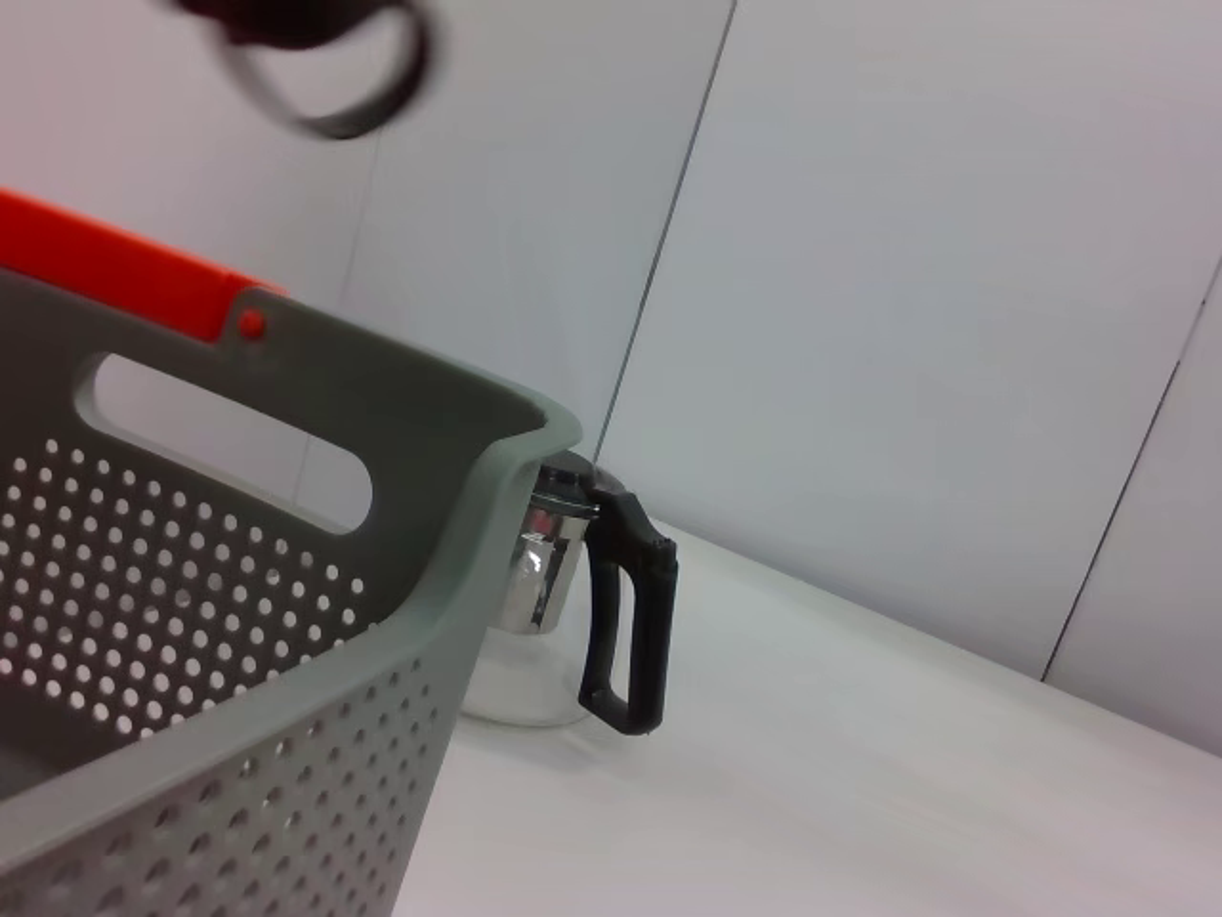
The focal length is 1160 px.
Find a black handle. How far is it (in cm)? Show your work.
Location: (625, 543)
Endpoints: (623, 732), (634, 495)
Size in the image = √((634 − 623)² + (732 − 495)²) = 237 px
Actual size ≈ 11.0 cm
Depth = focal length × actual size ÷ size in the image = 1160 × 11.0 ÷ 237 = 53.8 cm
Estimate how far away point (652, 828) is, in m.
0.507
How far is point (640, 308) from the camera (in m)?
0.953
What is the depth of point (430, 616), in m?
0.243
